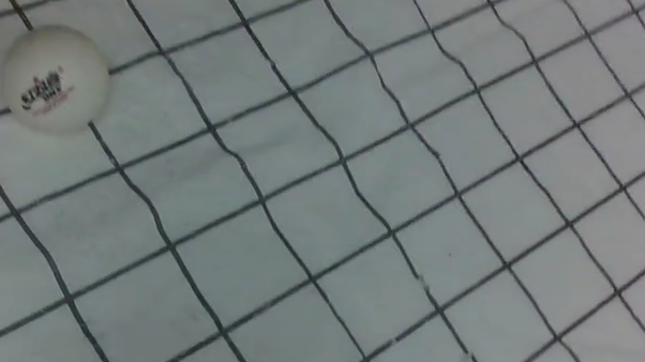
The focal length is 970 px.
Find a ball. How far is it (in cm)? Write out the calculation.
Position in the image: (55, 79)
Edge pixels: (1, 80), (110, 80)
Apparent size = 110 - 1 = 109 px
True size ≈ 4.0 cm
Distance = focal length × true size / apparent size = 970 × 4.0 / 109 = 35.6 cm
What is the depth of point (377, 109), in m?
0.437
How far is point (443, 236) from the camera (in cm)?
42.3
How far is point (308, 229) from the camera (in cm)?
39.6
